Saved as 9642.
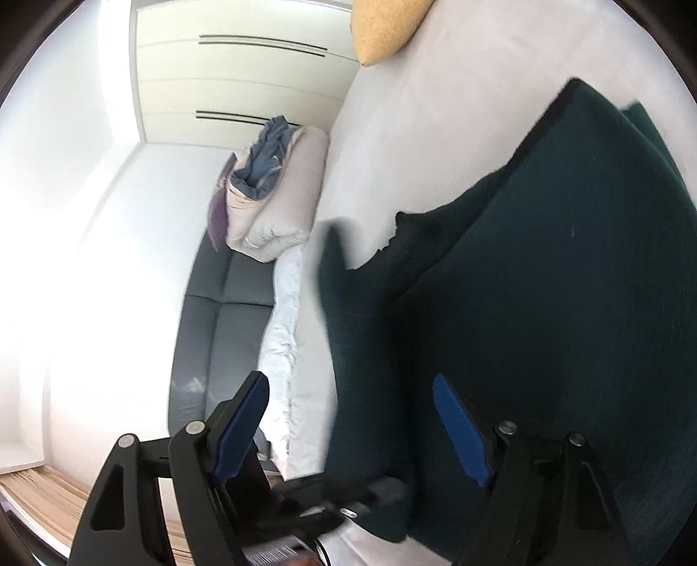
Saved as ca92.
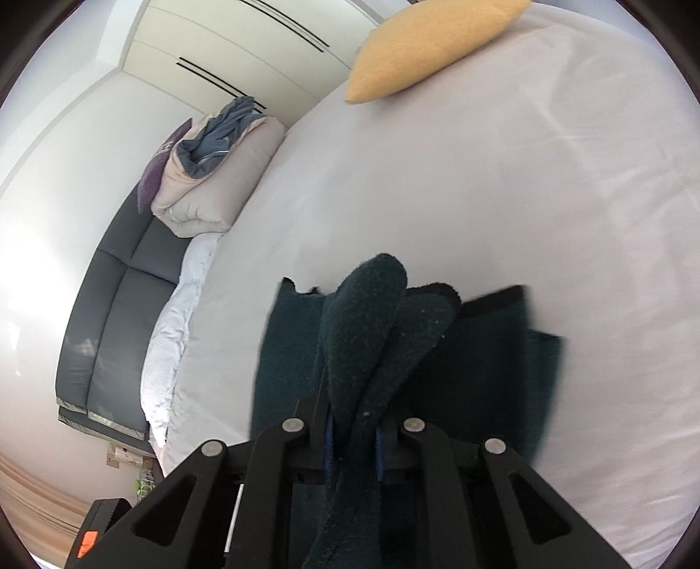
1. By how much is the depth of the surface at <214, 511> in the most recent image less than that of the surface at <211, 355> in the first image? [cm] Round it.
132
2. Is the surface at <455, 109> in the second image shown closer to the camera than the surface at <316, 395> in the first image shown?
Yes
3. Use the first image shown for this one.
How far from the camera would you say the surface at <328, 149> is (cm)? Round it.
122
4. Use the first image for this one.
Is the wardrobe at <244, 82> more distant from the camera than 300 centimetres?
No
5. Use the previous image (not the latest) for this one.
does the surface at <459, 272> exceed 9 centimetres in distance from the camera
Yes
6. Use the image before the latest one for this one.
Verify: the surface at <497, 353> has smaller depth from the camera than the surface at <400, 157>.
Yes
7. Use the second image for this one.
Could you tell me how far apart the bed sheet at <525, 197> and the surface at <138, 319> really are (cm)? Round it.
159
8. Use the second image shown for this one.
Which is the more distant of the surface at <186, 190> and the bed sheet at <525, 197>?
surface at <186, 190>
